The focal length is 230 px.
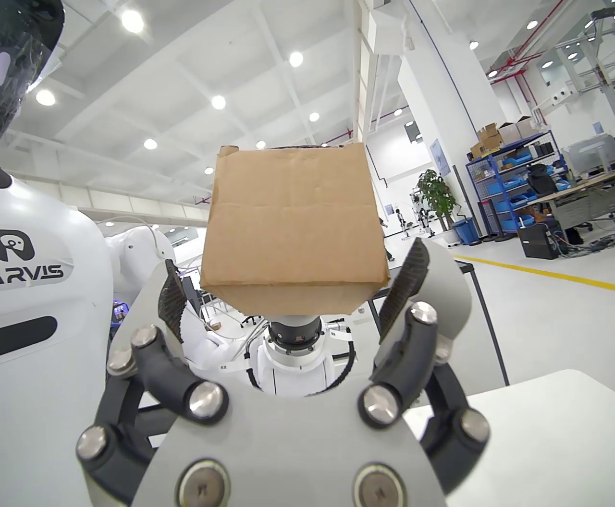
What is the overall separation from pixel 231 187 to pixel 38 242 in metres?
0.222

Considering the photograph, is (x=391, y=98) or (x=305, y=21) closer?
(x=305, y=21)

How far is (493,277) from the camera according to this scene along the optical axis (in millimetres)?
2712

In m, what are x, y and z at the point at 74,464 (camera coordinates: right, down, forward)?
(-0.222, 0.220, 0.209)

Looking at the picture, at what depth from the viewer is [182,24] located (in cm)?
327.2

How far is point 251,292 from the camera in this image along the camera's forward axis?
10.0 cm

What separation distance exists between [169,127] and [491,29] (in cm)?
711.1

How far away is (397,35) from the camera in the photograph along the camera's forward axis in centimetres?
383.2

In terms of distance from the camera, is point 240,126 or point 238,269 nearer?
point 238,269

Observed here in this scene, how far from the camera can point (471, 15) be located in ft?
12.925

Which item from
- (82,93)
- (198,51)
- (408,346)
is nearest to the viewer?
(408,346)

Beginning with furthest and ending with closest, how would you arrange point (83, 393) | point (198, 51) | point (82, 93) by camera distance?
point (198, 51) → point (82, 93) → point (83, 393)

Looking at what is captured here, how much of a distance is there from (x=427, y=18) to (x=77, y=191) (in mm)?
7588

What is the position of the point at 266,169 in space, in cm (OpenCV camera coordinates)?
(-1.5, -4.0, 11.9)

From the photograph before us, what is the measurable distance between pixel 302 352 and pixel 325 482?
0.217 metres

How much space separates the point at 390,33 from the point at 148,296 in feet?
18.265

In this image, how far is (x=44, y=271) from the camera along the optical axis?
0.196 meters

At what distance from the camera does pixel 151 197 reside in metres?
6.045

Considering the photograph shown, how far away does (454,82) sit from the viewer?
399.9 centimetres

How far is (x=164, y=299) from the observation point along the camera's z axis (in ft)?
0.306

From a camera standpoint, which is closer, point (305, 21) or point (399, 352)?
point (399, 352)

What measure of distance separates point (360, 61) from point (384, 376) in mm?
6684

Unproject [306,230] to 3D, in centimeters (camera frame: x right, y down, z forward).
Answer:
(0.4, -0.7, 10.4)
